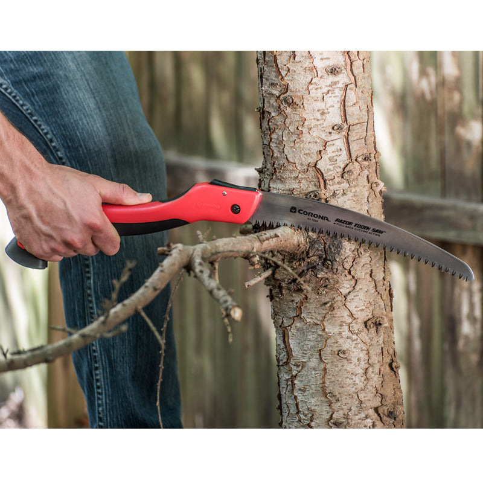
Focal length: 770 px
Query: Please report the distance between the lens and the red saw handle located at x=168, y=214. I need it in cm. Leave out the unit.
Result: 86.9
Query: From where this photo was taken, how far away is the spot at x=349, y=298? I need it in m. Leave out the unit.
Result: 0.874
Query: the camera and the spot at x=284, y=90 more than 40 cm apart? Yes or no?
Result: yes
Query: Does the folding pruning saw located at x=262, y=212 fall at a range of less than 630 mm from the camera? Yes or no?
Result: no
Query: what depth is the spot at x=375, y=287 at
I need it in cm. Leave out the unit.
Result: 88.4
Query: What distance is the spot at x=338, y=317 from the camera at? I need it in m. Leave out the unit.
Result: 0.875
